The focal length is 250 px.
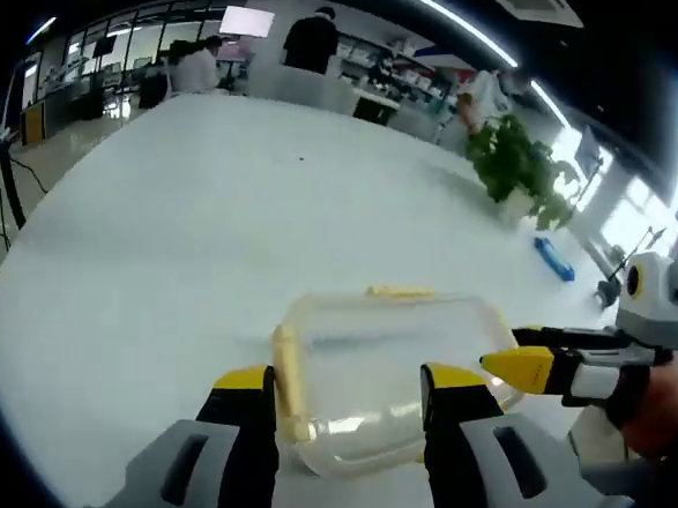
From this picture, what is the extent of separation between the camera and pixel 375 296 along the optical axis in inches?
6.76

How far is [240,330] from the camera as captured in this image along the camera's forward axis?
0.183 meters

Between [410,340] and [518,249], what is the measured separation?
484mm

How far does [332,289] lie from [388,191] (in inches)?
11.05

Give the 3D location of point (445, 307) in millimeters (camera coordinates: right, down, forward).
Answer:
(92, 47, 195)

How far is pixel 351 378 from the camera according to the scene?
0.157 meters

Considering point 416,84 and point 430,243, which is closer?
point 430,243

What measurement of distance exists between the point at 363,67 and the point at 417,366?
4.923m

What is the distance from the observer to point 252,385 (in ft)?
0.275

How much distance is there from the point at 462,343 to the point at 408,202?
31.2 centimetres

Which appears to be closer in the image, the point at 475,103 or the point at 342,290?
the point at 342,290

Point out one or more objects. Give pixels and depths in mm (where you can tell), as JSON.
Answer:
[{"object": "clear plastic container", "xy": [377, 363]}, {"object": "potted plant", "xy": [515, 172], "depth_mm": 488}, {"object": "white table", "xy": [203, 230], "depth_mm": 246}]

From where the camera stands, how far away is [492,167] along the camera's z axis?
1.821 ft

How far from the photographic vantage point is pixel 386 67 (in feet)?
10.842

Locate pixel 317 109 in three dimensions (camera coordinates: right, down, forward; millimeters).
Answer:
(-97, -600, 886)

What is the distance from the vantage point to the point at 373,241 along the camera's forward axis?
12.68 inches

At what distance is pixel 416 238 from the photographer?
0.361 metres

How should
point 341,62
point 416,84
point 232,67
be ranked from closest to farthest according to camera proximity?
1. point 232,67
2. point 341,62
3. point 416,84
